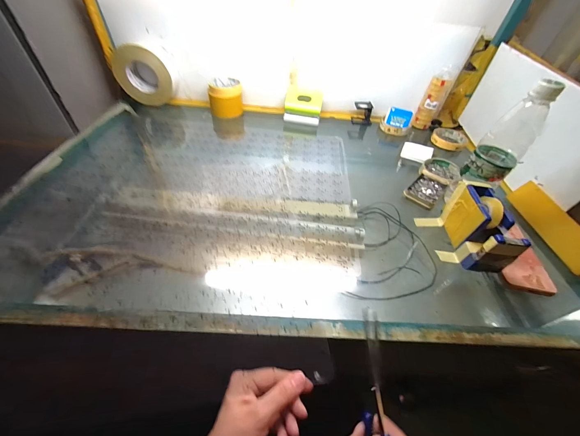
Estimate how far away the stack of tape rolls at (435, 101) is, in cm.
68.6
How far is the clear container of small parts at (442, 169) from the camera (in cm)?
55.1
